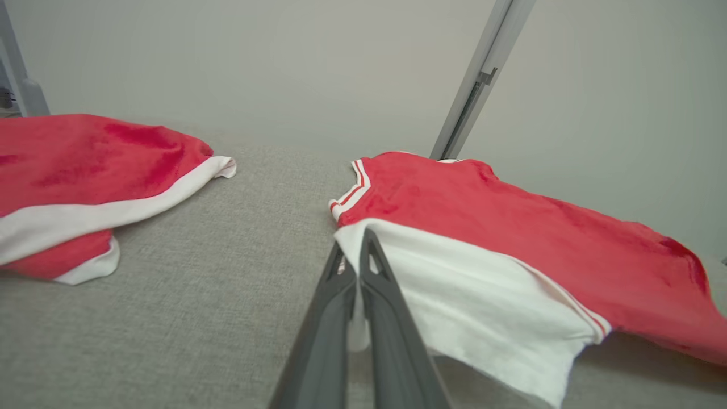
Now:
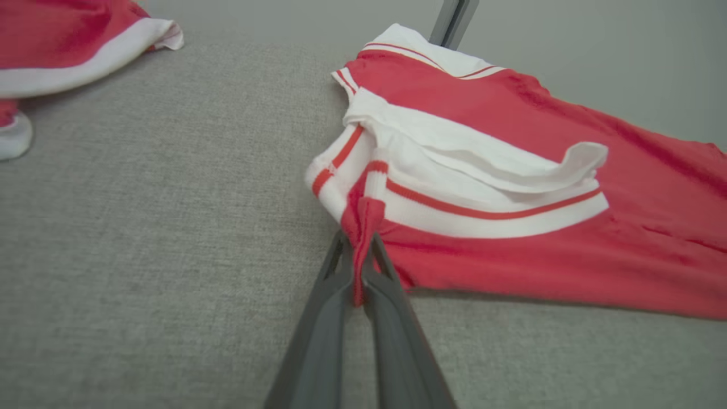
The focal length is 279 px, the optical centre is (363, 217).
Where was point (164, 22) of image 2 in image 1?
[224, 159]
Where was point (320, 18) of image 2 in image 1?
[341, 129]
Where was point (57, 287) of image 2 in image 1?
[133, 394]
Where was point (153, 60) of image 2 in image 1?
[213, 187]
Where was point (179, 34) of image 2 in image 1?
[234, 165]
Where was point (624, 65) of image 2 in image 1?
[610, 171]
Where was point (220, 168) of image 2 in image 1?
[260, 292]
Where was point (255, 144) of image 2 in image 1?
[287, 268]
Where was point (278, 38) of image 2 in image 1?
[308, 164]
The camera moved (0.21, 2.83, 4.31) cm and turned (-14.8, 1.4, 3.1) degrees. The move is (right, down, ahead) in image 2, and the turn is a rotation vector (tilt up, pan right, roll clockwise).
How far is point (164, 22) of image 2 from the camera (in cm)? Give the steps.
In image 1: (224, 159)
Lens distortion: too large to triangulate
Depth by eye ~ 18.7 cm
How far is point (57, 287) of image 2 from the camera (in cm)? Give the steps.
In image 1: (133, 394)
Lens distortion: too large to triangulate
Depth by eye ~ 8.8 cm
